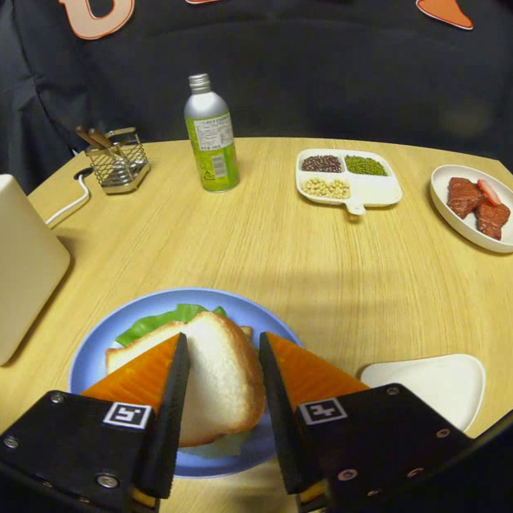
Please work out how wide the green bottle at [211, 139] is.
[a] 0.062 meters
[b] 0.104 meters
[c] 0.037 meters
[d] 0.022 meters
a

